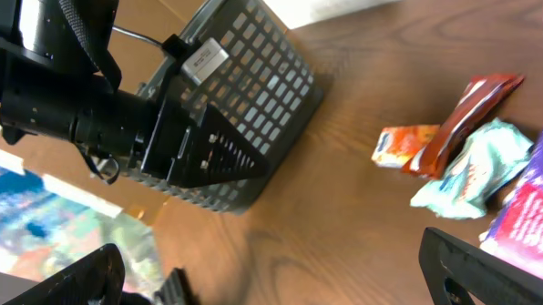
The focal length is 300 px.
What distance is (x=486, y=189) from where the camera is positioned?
0.280 meters

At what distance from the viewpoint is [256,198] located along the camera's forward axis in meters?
0.596

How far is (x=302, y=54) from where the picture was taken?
80.3cm

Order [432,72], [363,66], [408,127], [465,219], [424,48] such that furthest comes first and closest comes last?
1. [363,66]
2. [424,48]
3. [432,72]
4. [408,127]
5. [465,219]

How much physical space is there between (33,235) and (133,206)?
412 mm

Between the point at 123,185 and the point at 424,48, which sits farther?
the point at 123,185

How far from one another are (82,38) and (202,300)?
0.498 metres

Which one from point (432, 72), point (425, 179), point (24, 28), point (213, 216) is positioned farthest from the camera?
point (213, 216)

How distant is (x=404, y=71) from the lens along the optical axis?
0.482 metres

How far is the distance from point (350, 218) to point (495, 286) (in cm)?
35.1

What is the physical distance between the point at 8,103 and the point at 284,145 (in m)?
0.445

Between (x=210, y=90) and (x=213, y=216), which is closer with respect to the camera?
(x=210, y=90)

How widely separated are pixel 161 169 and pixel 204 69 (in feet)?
0.316

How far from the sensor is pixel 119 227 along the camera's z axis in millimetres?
1069

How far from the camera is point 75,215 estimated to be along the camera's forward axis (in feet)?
3.453

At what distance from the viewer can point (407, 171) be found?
0.333 m

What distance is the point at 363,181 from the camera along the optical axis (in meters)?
0.422

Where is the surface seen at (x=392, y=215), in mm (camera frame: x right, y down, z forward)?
(147, 77, 363)

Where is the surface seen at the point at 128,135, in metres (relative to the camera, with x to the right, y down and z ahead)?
(-0.115, -0.014, 0.232)

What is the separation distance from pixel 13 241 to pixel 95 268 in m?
1.283

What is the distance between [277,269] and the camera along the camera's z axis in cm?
45.1

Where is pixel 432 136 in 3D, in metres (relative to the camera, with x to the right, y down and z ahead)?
(0.188, -0.019, 0.349)
